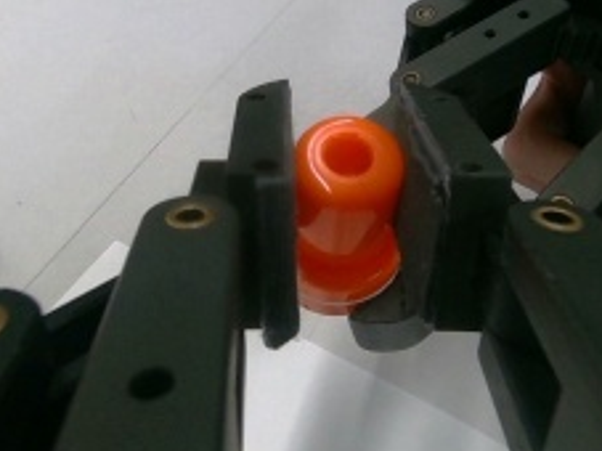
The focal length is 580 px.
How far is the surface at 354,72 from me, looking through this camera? 29.8 cm
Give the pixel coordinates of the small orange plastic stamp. 348,213
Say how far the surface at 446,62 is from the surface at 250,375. 11.1 cm
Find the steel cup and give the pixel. can't see any steel cup
